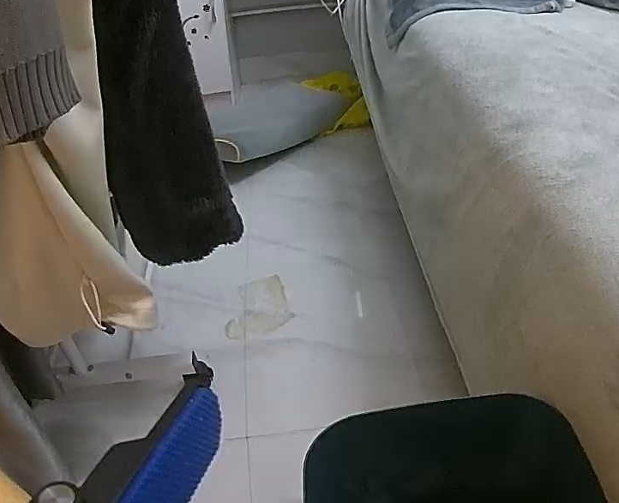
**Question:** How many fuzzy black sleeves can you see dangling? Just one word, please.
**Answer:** One

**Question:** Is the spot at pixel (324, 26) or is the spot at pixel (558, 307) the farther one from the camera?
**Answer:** spot at pixel (324, 26)

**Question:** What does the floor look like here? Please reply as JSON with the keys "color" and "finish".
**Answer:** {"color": "white", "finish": "glossy"}

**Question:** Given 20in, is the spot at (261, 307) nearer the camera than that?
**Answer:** No.

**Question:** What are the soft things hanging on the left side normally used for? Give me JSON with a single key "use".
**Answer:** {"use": "wearing as clothing"}

